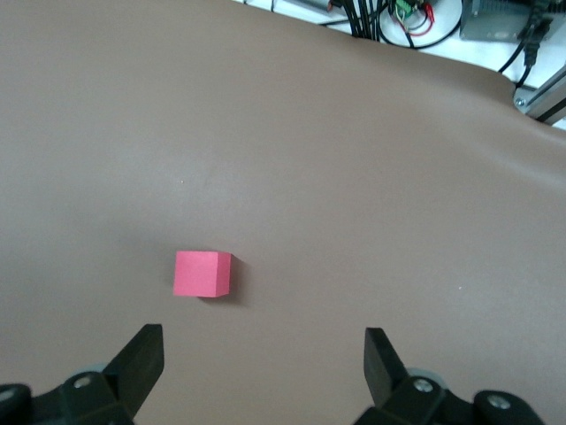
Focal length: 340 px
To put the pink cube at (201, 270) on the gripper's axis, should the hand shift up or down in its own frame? down
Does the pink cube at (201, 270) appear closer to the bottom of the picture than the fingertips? no
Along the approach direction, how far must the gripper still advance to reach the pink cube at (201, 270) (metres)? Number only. 0.286
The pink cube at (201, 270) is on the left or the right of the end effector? left
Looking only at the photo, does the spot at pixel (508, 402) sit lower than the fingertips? yes
